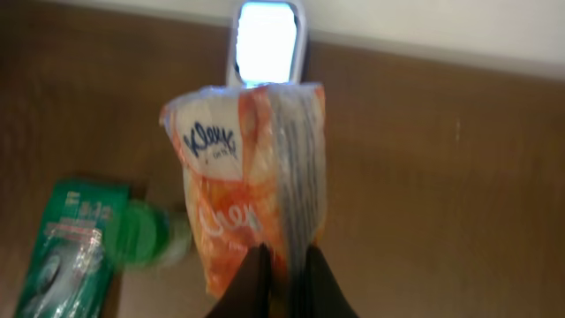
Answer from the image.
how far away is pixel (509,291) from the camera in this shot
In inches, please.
11.7

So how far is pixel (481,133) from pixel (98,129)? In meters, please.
0.536

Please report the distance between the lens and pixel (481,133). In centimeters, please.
34.0

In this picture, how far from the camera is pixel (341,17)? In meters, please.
0.381

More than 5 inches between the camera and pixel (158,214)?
yes

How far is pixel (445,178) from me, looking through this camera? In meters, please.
0.335

